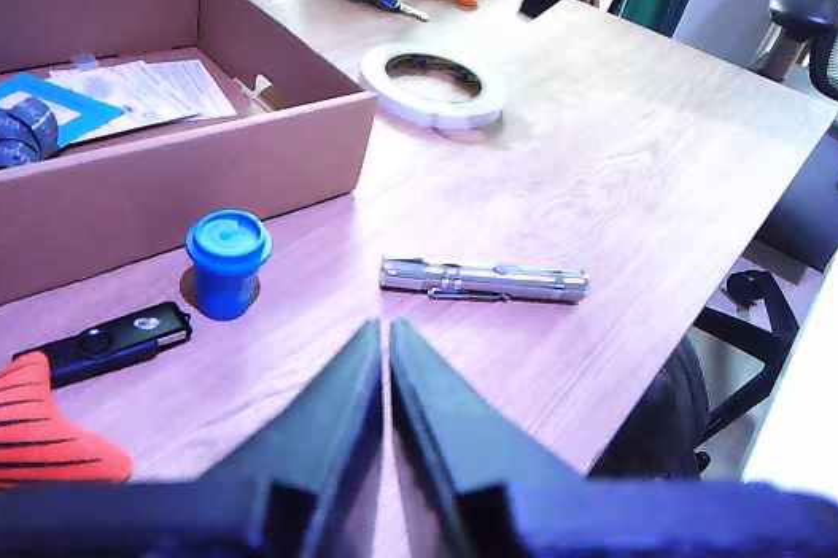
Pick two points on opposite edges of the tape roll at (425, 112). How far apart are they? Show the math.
Real span ≈ 10.9 cm
Opposite edges: (362, 76), (503, 100)
Apparent span = √((503 - 362)² + (100 - 76)²) = 143 px
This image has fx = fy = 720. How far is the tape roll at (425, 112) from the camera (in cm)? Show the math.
Distance from the camera = focal length × real span / apparent span = 720 × 10.9 / 143 = 54.9 cm
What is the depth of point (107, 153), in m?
0.306
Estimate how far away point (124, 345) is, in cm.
29.9
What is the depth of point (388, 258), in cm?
37.2
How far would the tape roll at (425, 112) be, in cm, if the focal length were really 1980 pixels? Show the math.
Distance from the camera = focal length × real span / apparent span = 1980 × 10.9 / 143 = 150.9 cm
